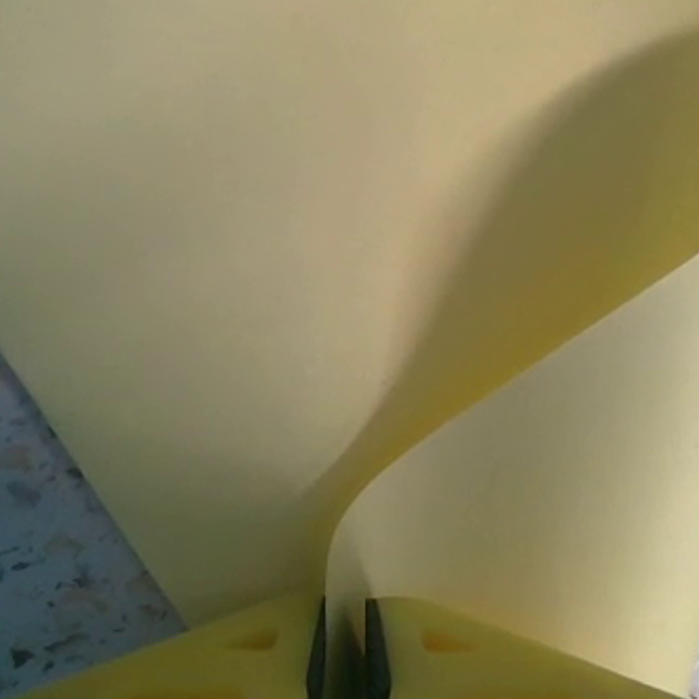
Gripper needs to face the paper at pixel (301, 147). What's the shift across and up/down? Roughly is fine. Answer: Shift it 1 cm to the left and 5 cm up.
How much more must the gripper move forward for its fingers to be level with the paper at pixel (301, 147)? Roughly is fine. Answer: About 2 cm along the axis.
